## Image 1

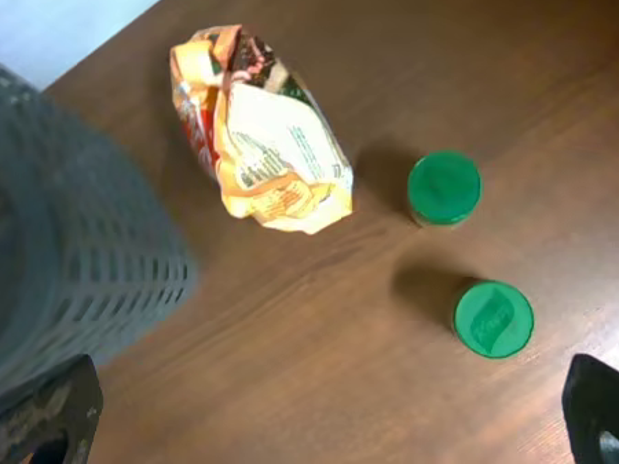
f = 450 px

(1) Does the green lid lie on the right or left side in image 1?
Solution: Right
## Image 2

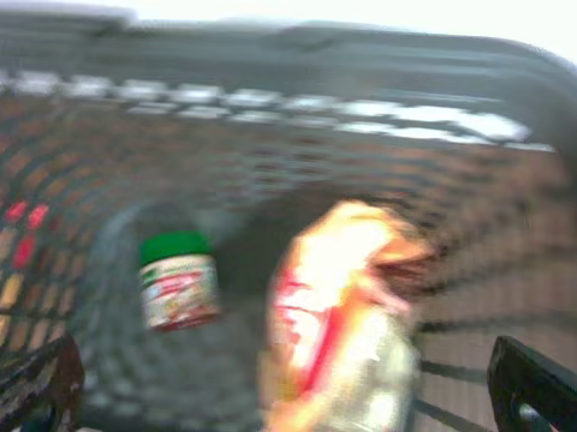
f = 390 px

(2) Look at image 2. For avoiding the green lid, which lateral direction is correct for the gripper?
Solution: Right
